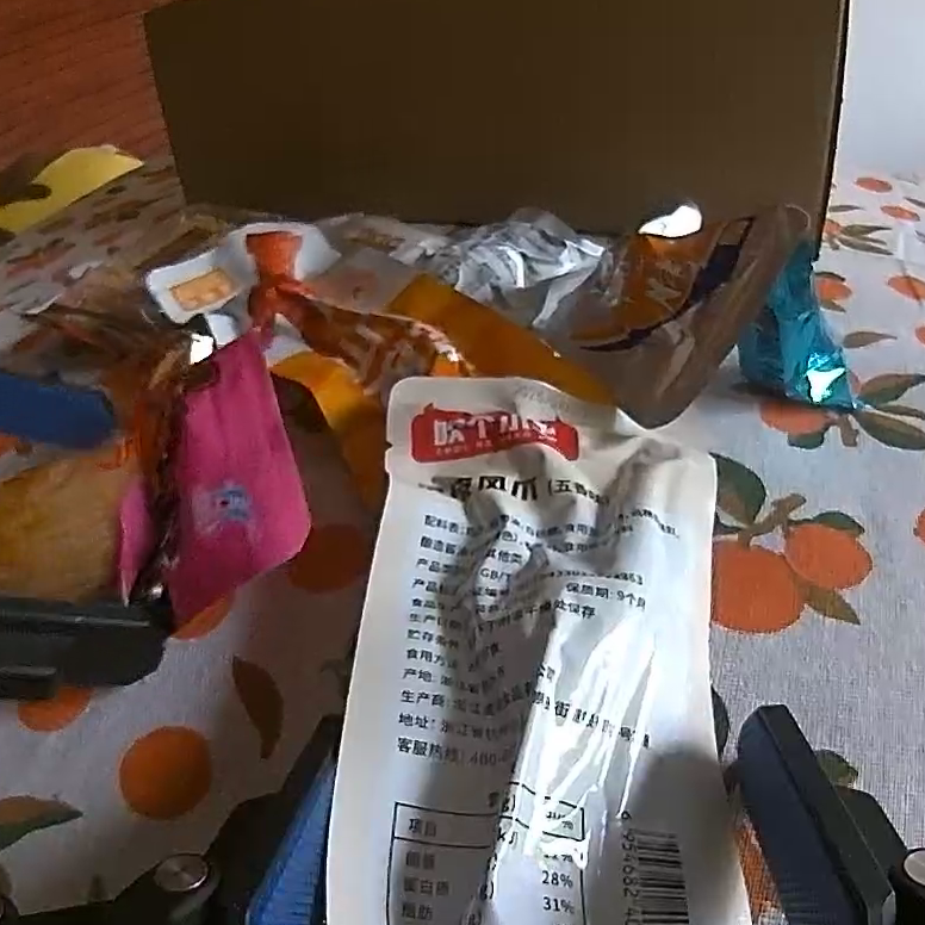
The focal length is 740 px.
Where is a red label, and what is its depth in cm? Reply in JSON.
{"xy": [441, 436], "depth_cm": 15.9}
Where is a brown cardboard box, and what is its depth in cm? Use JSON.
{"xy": [594, 81], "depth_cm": 22.7}
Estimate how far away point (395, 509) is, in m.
0.144
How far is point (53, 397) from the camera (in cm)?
15.9
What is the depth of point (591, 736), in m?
0.108
